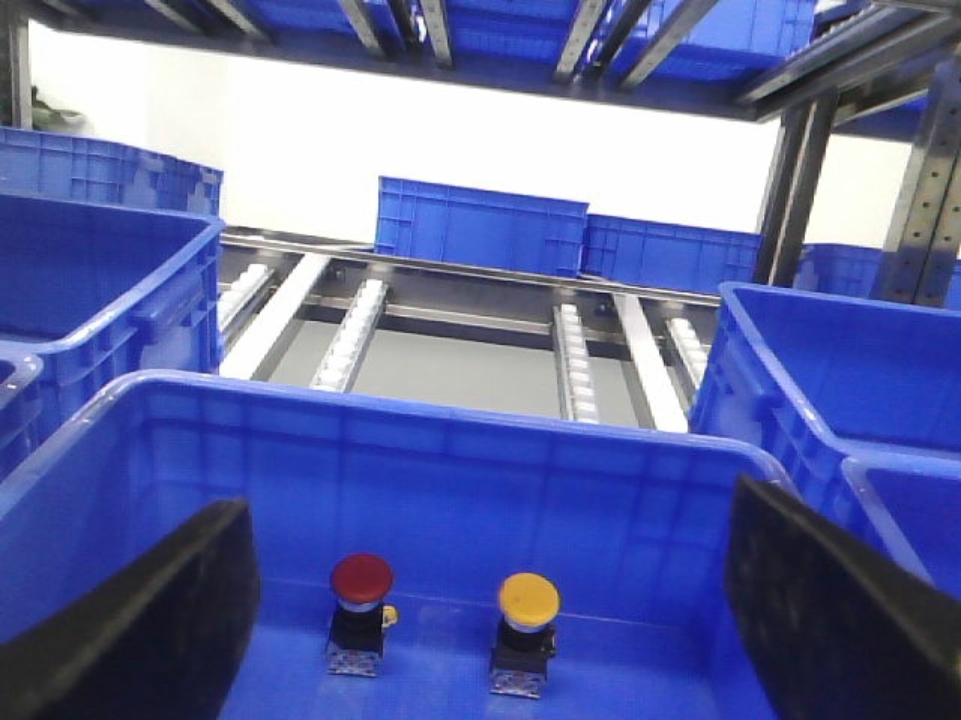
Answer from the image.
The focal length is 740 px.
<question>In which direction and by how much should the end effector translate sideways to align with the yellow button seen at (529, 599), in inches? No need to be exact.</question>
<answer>1 in to the right</answer>
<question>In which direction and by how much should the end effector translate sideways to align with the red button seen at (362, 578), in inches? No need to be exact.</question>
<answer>3 in to the left</answer>
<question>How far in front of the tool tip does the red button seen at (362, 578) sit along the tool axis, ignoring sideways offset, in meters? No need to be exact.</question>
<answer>roughly 0.28 m</answer>
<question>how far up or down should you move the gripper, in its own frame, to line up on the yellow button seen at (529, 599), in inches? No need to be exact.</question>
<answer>9 in down</answer>
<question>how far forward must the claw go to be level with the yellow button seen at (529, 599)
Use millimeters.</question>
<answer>roughly 277 mm</answer>
